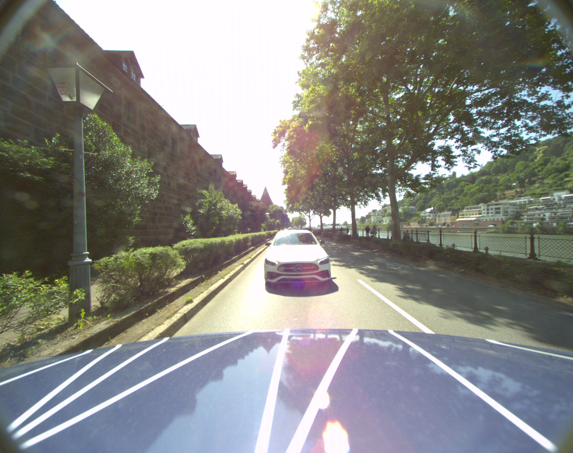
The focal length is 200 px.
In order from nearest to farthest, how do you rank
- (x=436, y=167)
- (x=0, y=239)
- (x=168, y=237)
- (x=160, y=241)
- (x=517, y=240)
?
(x=0, y=239) < (x=517, y=240) < (x=160, y=241) < (x=168, y=237) < (x=436, y=167)

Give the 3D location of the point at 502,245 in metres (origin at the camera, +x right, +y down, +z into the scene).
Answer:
(10.24, 0.80, 9.61)

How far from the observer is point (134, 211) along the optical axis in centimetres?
803

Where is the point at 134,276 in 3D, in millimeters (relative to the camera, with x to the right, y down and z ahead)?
(-3000, 943, 3950)

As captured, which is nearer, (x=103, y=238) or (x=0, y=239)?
(x=0, y=239)

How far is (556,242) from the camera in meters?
7.56

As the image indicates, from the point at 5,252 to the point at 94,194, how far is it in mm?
2662

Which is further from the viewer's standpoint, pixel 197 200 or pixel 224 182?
pixel 224 182

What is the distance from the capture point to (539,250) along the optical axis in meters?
8.09

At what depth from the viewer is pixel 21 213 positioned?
186 inches

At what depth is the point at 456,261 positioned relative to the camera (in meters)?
7.11

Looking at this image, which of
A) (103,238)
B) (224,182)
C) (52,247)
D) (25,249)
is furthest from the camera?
(224,182)

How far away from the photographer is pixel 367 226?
24872 mm

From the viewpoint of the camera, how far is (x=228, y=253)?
830cm

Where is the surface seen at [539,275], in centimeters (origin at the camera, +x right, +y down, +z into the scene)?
(602, 112, 480)

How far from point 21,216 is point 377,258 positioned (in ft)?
41.9

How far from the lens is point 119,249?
30.8 ft

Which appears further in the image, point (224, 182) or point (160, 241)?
point (224, 182)

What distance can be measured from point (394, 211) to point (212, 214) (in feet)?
44.4

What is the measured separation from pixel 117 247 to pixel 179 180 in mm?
6936

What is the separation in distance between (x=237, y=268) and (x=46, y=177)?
218 inches

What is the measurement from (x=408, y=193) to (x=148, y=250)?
88.3ft

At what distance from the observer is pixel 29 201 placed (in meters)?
4.96
